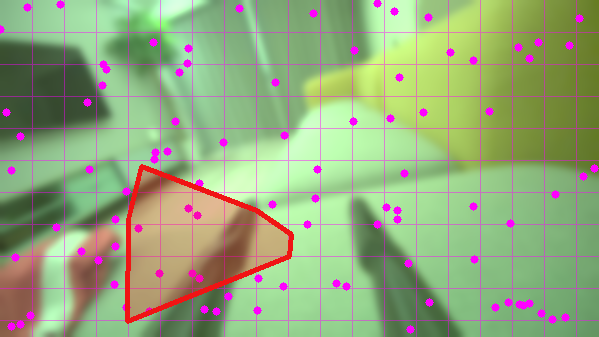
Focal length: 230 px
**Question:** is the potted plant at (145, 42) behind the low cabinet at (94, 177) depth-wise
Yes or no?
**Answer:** yes

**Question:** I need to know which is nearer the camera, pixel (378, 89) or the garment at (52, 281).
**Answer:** the garment at (52, 281)

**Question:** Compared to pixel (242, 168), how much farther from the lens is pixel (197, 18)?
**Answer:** ~2.6 feet

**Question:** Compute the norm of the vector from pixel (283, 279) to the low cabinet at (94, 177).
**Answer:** ~7.6 feet

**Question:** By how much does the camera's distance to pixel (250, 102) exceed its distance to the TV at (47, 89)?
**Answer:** ~5.8 feet

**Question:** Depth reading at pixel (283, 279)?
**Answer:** ~0.9 feet

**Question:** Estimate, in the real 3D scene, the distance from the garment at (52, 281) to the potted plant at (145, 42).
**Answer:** ~10.7 feet

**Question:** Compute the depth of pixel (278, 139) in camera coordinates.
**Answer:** ~10.9 feet

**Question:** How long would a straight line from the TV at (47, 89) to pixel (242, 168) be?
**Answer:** ~5.7 feet

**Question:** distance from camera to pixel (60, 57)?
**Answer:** ~6.4 feet

